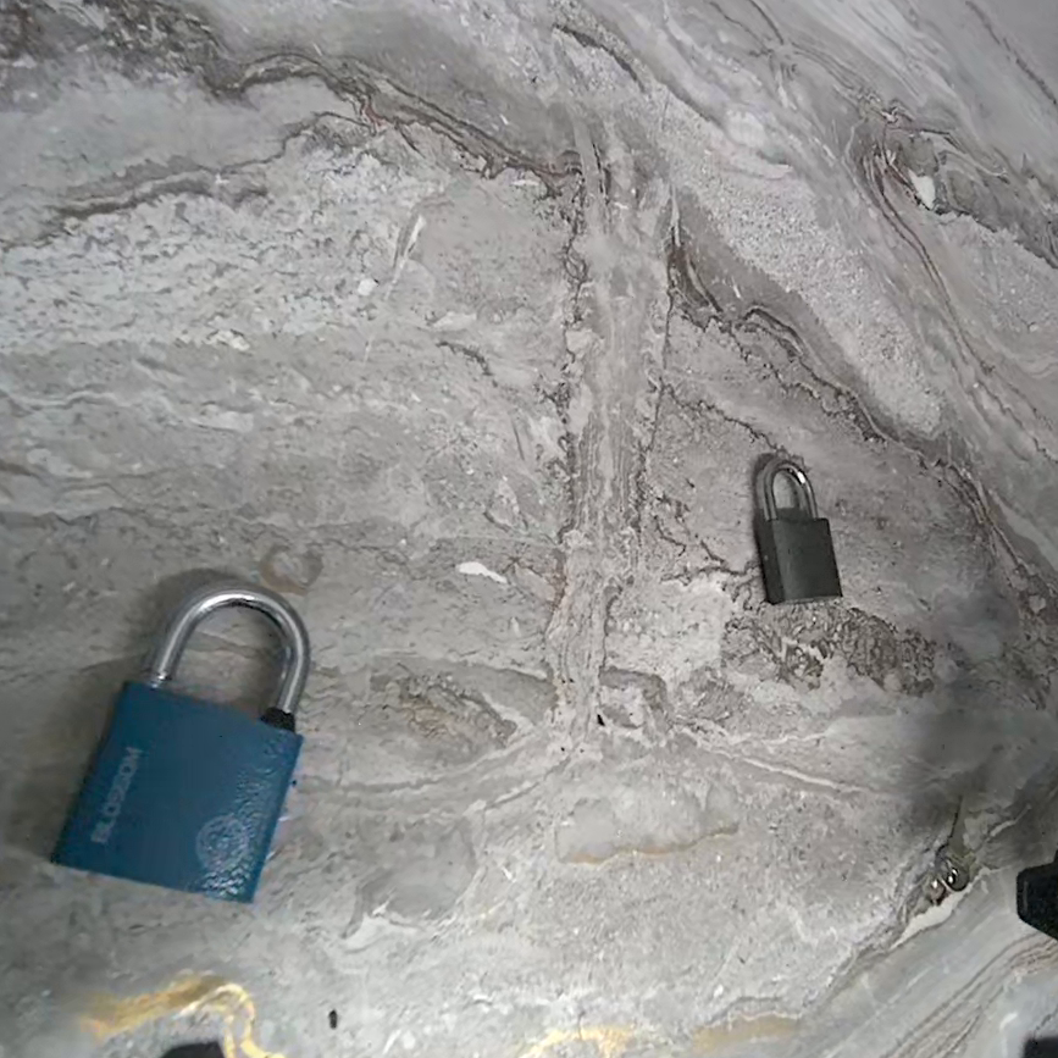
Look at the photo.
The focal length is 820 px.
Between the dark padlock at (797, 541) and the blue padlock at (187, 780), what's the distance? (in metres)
Around 0.206 m.

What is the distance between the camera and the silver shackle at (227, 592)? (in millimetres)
Around 186 mm.

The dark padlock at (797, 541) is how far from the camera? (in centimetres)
Around 29.5 cm.

